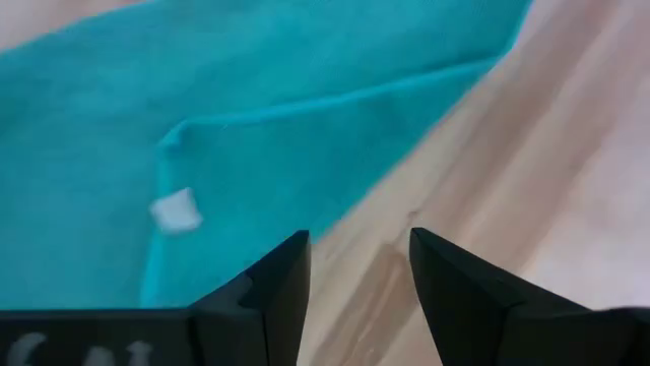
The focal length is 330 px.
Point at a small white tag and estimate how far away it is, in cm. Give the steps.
Location: (176, 211)
Edge pixels: (155, 221), (196, 206)
Size in pixels = √((196 − 155)² + (221 − 206)²) = 44 px
Actual size ≈ 2.4 cm
Depth = focal length × actual size ÷ size in pixels = 330 × 2.4 ÷ 44 = 18.0 cm
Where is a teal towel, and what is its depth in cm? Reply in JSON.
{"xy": [204, 132], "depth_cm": 19.6}
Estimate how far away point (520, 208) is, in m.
0.212
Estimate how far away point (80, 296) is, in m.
0.178
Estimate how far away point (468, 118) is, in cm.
21.7
